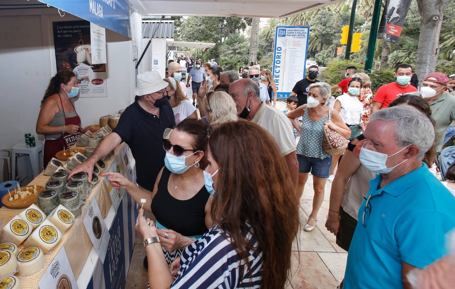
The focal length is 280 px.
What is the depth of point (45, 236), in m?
1.553
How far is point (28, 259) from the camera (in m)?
1.376
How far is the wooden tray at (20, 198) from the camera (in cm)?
202.3
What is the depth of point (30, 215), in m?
1.708
